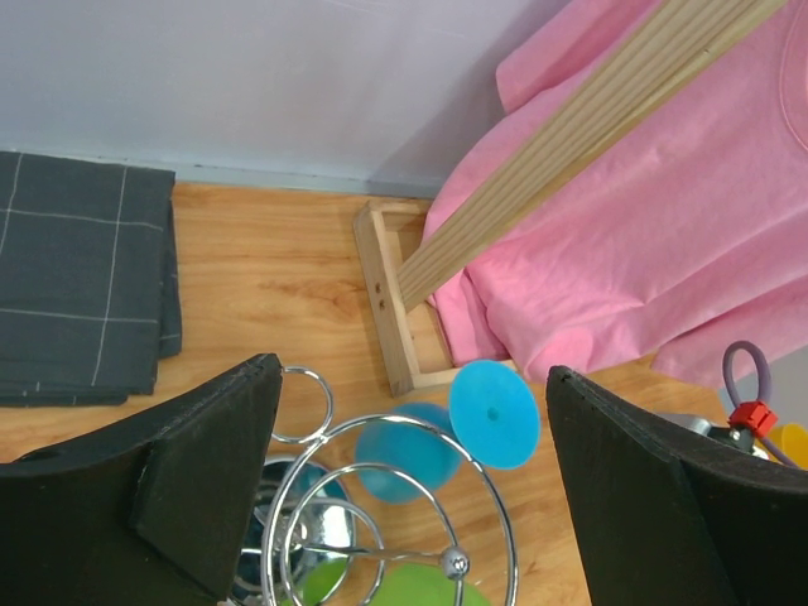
measured depth of the wooden clothes rack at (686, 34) - 28.2 cm
lateral gap from the jaws to the wooden clothes rack - right: 15.5 cm
the dark cloth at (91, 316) distance along gripper axis - 18.8 cm
